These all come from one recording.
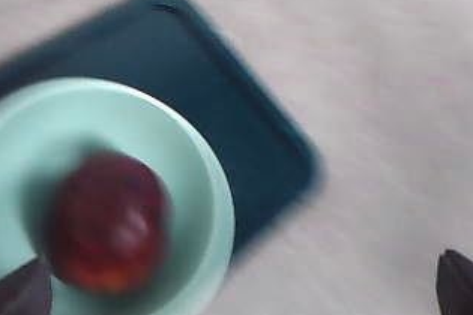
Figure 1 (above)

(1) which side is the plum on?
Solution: left
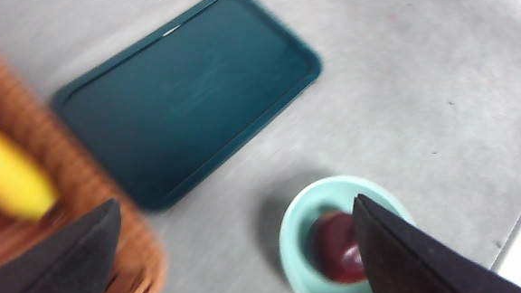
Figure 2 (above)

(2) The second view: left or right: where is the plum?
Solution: right
